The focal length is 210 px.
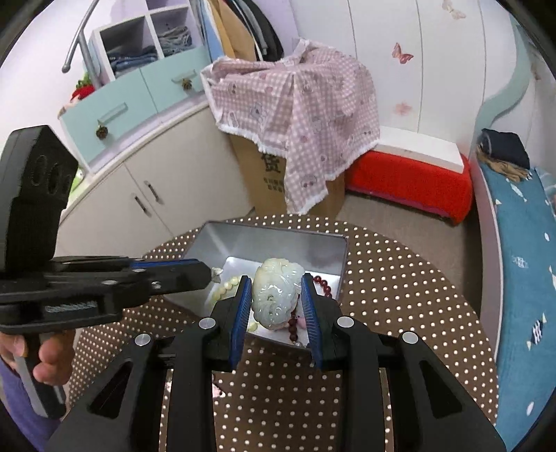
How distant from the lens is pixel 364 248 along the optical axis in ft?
0.762

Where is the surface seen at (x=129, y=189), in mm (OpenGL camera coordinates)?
(-540, 161, -668)

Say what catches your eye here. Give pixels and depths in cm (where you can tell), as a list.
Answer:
- silver metal tin [264,240]: 20.7 cm
- dark red bead bracelet [321,283]
- pink checked cloth [295,104]: 61.1 cm
- pale jade carved pendant [276,292]: 11.8 cm
- red stool [410,181]: 96.4 cm

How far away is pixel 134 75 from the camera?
55.5 centimetres

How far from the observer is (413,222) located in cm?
107.2

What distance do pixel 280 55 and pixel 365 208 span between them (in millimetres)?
1098

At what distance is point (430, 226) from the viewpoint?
1019mm

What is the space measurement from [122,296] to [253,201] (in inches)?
47.48

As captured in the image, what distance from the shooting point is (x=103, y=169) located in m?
0.594

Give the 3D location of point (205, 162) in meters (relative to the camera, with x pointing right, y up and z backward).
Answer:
(-0.316, 0.324, -0.924)

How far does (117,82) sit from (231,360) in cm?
97.5

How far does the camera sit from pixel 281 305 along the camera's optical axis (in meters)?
0.117

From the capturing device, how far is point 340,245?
0.175 m

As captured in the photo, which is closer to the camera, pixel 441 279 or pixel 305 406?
pixel 305 406

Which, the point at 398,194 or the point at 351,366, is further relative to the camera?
the point at 398,194

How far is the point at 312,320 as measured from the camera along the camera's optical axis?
3.27 inches

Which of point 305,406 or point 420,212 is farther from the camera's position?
point 420,212

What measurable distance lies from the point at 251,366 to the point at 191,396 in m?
0.152
